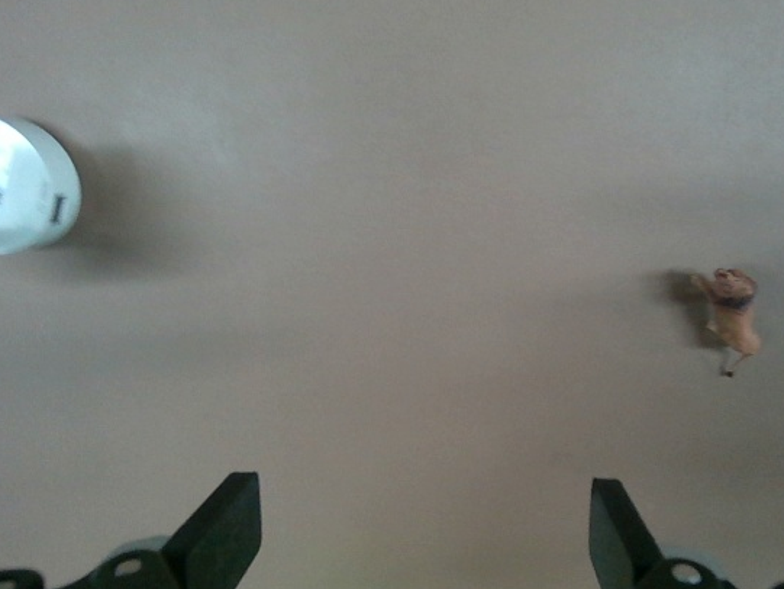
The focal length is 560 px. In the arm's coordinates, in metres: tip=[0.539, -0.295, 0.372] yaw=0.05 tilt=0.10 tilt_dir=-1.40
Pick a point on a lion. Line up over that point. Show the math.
Lion: at (732, 315)
Going straight down, the gripper lands at: (445, 289)
Error right in the image ~ 0.252 m
Error up in the image ~ -0.021 m
Image right, in the arm's axes = (cos(yaw), sin(yaw)) = (cos(0.05), sin(0.05)) = (0.999, 0.050)
Image up, in the arm's axes = (-sin(yaw), cos(yaw)) = (-0.050, 0.999)
Move = error right * image right + error up * image up = 0.252 * (0.999, 0.050) + (-0.021) * (-0.050, 0.999) = (0.253, -0.008) m
Goal = tip + move = (0.539, -0.295) + (0.253, -0.008) = (0.792, -0.303) m
Length of the move = sqrt(0.253**2 + (-0.008)**2) = 0.253 m
Lined up before moving (within 0.02 m)? 0.253 >= 0.02, so no
